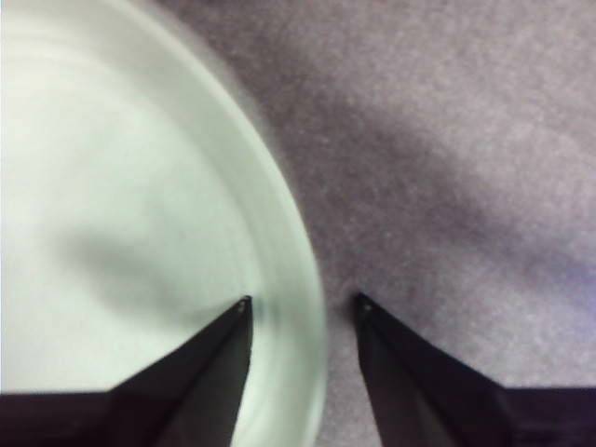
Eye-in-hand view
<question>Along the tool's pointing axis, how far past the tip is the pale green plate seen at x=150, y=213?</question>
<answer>1.4 cm forward.</answer>
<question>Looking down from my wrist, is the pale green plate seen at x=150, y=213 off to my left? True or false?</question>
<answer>true</answer>
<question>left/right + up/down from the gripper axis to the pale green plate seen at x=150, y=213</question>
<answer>5.0 cm left / 2.7 cm up.</answer>
